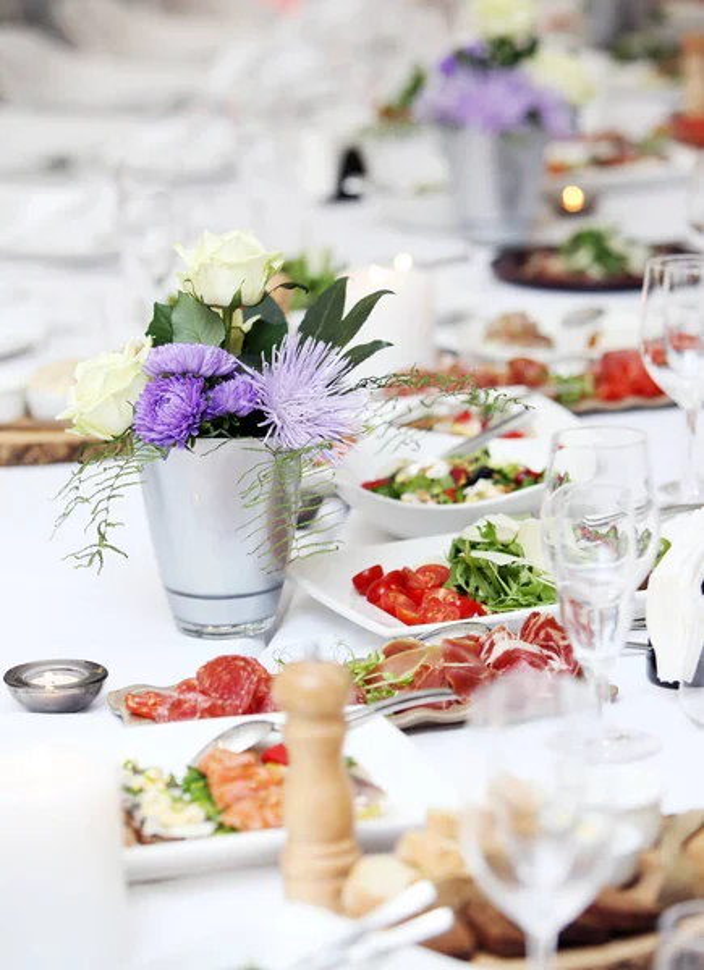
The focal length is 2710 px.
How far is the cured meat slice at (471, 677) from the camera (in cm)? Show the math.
Edges: (445, 677), (493, 677)
Physical size: about 3.1 cm
Size in pixels = 493 - 445 = 48 px
Distance = focal length * physical size / size in pixels = 2710 * 3.1 / 48 = 175.0 cm
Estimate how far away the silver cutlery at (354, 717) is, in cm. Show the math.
Edges: (195, 754), (452, 692)
Physical size: about 16.3 cm
Size in pixels = sqrt((452 - 195)^2 + (754 - 692)^2) = 264 px
Distance = focal length * physical size / size in pixels = 2710 * 16.3 / 264 = 167.3 cm
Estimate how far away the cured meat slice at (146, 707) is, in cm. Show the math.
Edges: (124, 702), (166, 702)
Physical size: about 2.7 cm
Size in pixels = 166 - 124 = 42 px
Distance = focal length * physical size / size in pixels = 2710 * 2.7 / 42 = 174.2 cm
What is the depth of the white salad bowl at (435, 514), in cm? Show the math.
Edges: (338, 473), (539, 510)
Physical size: about 15.9 cm
Size in pixels = sqrt((539 - 338)^2 + (510 - 473)^2) = 204 px
Distance = focal length * physical size / size in pixels = 2710 * 15.9 / 204 = 211.2 cm
